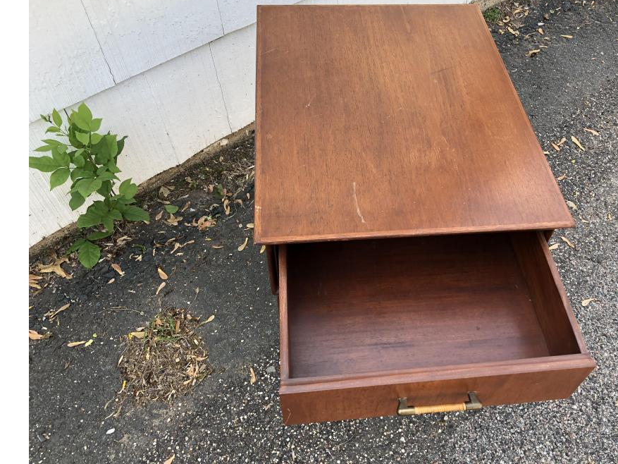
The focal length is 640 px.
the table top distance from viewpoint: 98.6 cm.
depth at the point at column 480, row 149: 96.6 cm.
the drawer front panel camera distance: 83.5 cm.
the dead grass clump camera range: 120.8 cm.
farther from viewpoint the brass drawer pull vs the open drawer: The open drawer.
